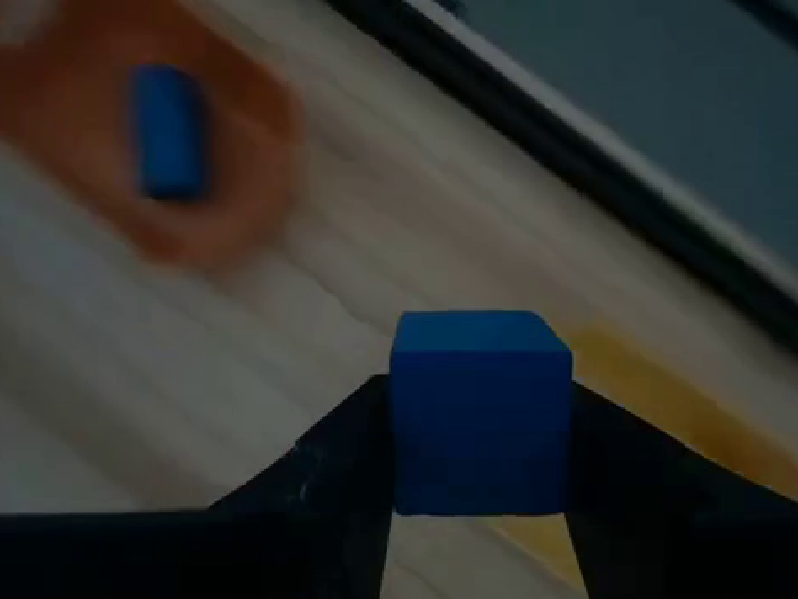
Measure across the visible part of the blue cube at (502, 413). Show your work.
True size: about 2.9 cm
Edge pixels: (391, 413), (569, 413)
Apparent size = 569 - 391 = 178 px
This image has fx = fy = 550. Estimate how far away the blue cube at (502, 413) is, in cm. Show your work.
Depth = focal length * true size / apparent size = 550 * 2.9 / 178 = 9.0 cm
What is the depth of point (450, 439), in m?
0.092
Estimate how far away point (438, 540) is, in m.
0.287
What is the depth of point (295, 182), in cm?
30.3
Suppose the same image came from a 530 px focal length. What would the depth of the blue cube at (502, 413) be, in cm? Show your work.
Depth = focal length * true size / apparent size = 530 * 2.9 / 178 = 8.6 cm
